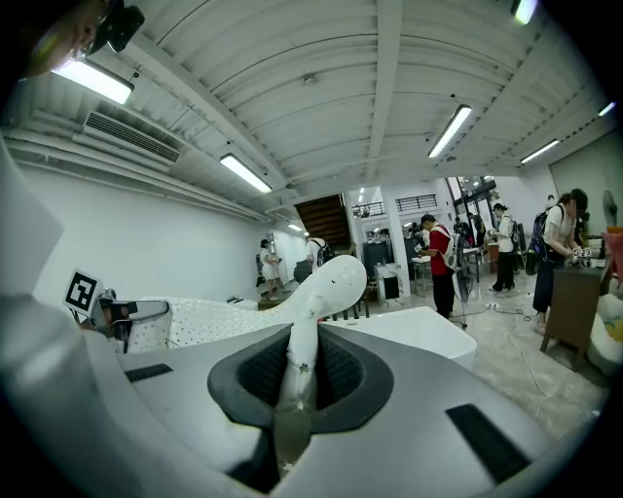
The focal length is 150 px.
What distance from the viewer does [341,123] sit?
158.2 cm

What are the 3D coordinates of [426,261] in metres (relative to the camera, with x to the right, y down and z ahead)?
(2.435, 0.202, 2.581)

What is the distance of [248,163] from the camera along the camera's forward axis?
2.121m

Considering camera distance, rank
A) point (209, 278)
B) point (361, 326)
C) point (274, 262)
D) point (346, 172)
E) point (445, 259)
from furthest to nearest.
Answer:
point (274, 262) → point (346, 172) → point (209, 278) → point (445, 259) → point (361, 326)

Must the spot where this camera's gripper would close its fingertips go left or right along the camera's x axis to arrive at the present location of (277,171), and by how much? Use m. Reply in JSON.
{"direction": "left", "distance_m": 0.517}

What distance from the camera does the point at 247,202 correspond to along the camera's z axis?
11.354 ft

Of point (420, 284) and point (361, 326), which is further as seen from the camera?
point (420, 284)

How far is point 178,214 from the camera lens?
200.2 cm

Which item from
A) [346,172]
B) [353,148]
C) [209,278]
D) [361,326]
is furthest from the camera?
[346,172]

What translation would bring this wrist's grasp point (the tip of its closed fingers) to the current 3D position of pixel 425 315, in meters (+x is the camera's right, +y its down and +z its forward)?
(0.976, 0.482, 0.875)

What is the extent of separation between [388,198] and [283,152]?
94.26 inches

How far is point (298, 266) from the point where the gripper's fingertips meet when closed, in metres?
3.543

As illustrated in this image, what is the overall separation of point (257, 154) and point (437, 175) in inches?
159.79

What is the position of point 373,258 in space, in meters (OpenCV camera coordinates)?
(1.440, 0.154, 3.162)

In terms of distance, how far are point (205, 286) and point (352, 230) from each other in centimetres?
331.3

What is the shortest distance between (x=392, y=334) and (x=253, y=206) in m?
3.917

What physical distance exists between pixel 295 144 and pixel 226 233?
2361mm

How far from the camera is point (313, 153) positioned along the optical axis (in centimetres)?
219.1

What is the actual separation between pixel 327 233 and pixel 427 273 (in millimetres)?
3070

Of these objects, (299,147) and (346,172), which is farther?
(346,172)

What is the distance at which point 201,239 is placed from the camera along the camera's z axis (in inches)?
95.25

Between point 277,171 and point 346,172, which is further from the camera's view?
point 346,172

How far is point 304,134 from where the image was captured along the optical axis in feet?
5.704

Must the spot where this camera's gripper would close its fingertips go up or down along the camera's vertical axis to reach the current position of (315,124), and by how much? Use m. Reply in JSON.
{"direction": "up", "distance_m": 1.716}

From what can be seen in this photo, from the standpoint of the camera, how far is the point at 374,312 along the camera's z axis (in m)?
2.430

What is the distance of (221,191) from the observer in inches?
106.56

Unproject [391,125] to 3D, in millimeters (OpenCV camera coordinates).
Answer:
(1209, -1843, 1603)
